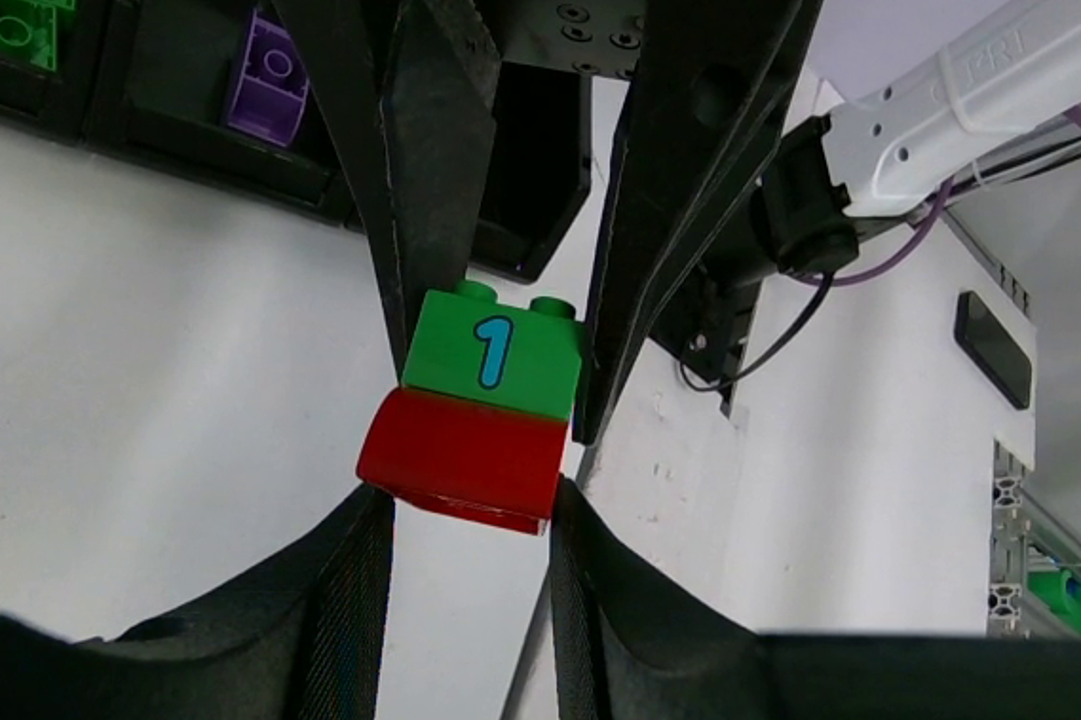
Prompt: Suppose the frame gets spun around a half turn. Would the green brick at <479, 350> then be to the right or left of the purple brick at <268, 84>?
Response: Left

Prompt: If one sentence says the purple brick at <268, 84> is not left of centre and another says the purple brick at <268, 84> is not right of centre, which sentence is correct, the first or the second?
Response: The second

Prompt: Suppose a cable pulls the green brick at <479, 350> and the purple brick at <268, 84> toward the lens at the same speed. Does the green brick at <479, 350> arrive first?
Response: Yes

